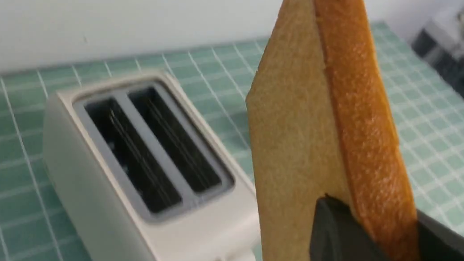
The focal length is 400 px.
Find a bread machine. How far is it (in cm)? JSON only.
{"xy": [84, 191], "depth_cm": 36.5}
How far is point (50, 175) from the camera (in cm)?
45.3
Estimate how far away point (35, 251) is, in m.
0.426
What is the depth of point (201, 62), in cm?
71.2
